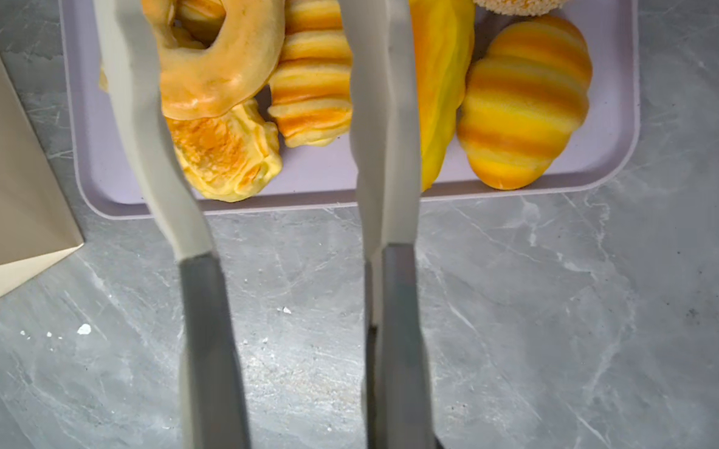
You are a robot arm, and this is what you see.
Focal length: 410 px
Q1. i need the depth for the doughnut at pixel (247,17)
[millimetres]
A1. 213

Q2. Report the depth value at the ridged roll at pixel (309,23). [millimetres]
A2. 236

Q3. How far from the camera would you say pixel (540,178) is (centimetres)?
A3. 27.0

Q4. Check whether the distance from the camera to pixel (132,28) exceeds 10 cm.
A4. no

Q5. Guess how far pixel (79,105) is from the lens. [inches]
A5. 11.5

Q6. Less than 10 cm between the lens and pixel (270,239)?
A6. no

